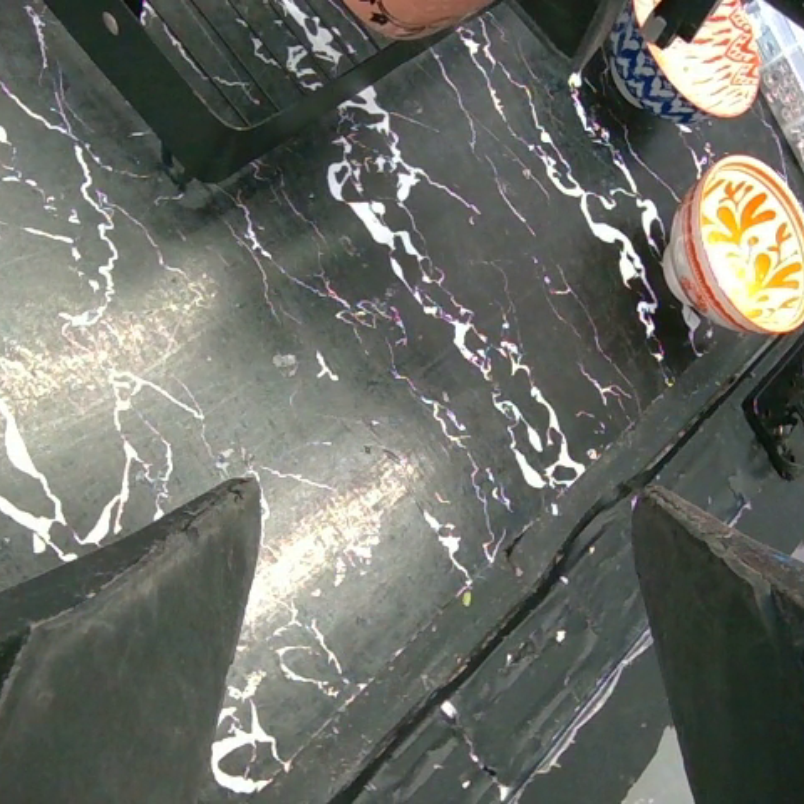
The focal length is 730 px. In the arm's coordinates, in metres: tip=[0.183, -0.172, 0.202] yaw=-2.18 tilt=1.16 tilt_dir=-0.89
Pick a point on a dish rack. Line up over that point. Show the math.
Dish rack: pixel (233, 71)
Going straight down, the gripper lands at: (207, 524)
Gap right in the picture ≈ -0.004 m
Gap up in the picture ≈ 0.215 m
Picture right, in the arm's axes = (cos(yaw), sin(yaw)) = (cos(-2.18), sin(-2.18)) = (-0.572, -0.820)
Picture up, in the arm's axes = (-sin(yaw), cos(yaw)) = (0.820, -0.572)
Move = gap right * picture right + gap up * picture up = -0.004 * (-0.572, -0.820) + 0.215 * (0.820, -0.572) = (0.179, -0.120) m
Target = tip + move = (0.183, -0.172) + (0.179, -0.120) = (0.362, -0.292) m
Length of the move = sqrt(0.179^2 + (-0.120)^2) = 0.216 m
Lined up before moving (within 0.02 m)? 0.216 >= 0.02, so no
